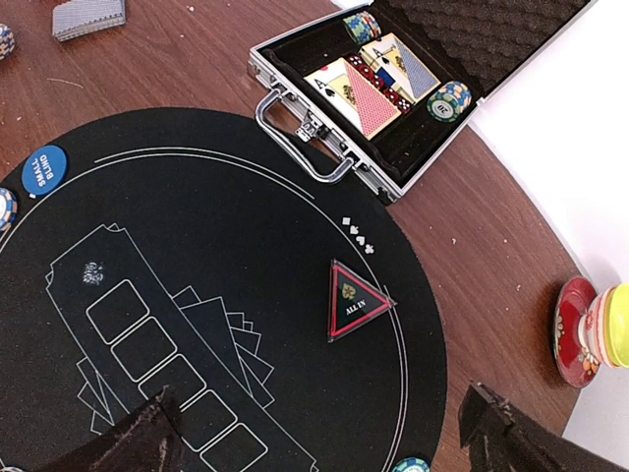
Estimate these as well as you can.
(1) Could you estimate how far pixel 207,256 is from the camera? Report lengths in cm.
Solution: 25.4 cm
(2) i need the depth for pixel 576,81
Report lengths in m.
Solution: 0.281 m
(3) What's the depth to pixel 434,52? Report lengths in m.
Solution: 0.365 m
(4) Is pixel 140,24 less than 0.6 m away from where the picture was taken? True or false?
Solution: true
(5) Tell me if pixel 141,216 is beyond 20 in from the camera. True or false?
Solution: false
